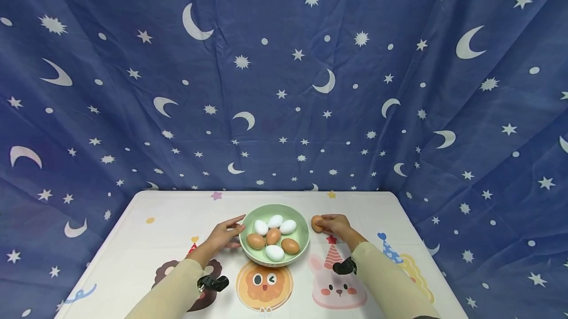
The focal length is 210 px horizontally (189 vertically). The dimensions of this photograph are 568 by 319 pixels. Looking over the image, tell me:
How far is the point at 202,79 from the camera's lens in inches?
20.00

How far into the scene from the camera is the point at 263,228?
2.197ft

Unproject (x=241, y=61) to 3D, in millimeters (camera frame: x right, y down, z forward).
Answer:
(-97, -249, 481)

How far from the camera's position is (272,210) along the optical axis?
0.71 m

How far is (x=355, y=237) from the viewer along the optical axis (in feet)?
1.75

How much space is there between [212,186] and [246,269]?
1.196 feet

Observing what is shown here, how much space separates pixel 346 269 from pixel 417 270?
28.6 cm

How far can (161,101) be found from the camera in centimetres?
54.4

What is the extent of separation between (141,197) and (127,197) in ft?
0.14

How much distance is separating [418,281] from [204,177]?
77.2 centimetres

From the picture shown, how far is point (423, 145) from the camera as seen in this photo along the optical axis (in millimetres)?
665

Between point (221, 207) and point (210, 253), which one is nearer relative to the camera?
point (210, 253)

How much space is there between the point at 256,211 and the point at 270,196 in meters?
0.13

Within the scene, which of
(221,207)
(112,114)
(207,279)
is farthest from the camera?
(221,207)

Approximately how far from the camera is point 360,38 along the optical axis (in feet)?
1.57

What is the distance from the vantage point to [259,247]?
627mm

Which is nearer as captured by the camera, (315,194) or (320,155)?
(320,155)

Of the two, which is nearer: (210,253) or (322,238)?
(210,253)

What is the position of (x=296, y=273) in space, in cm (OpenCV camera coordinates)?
(3.5, 35.8, 59.8)

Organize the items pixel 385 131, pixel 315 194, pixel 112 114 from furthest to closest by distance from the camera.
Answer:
pixel 315 194 > pixel 385 131 > pixel 112 114

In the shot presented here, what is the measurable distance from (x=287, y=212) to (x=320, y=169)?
0.21 metres

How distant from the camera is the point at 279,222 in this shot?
0.69 m

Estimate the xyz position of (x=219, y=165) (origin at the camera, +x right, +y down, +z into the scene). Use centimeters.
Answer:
(-22.5, 2.1, 74.3)
